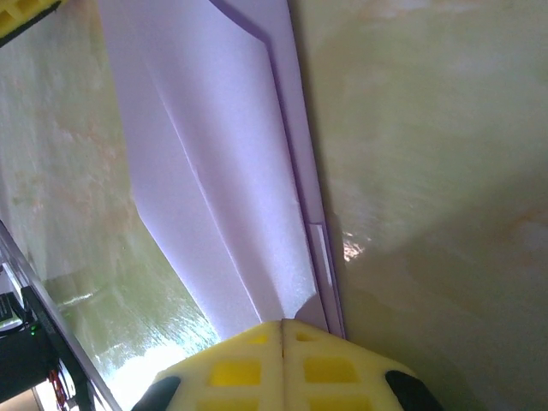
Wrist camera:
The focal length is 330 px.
Please determine whether the spot at pixel (211,99) is closer to the camera than the spot at pixel (91,67).
yes
Please determine whether the spot at pixel (427,347) is closer to the camera than the spot at pixel (249,276).
yes
What's the distance from my viewpoint to the spot at pixel (346,119)?
~6.9 cm
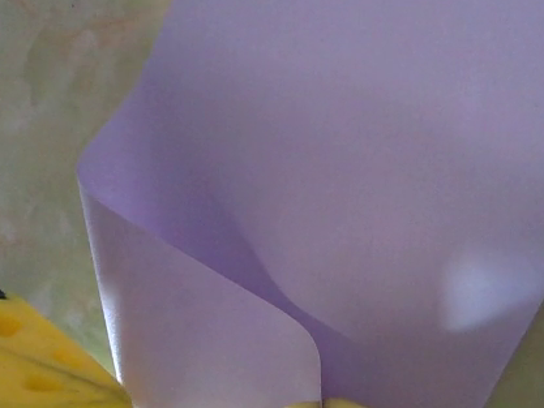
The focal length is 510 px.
Please determine whether the spot at pixel (163,336) is closer to the camera than the spot at pixel (488,244).
no
Please determine whether the spot at pixel (405,336) is closer to the camera than the spot at pixel (183,171).
yes
What's the distance from my viewpoint to the spot at pixel (386,84)?
~9.3 cm
